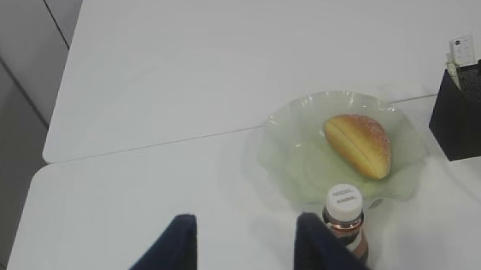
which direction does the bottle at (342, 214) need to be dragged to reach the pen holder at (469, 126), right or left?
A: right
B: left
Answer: A
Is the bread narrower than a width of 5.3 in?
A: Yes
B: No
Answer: A
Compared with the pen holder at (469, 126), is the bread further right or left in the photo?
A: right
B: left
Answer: B
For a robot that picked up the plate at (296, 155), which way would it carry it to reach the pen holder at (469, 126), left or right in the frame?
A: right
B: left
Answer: A
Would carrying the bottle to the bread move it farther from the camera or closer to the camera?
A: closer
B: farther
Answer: B
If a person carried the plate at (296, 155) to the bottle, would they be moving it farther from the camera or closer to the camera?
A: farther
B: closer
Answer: B
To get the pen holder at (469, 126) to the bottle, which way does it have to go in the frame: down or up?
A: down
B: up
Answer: A
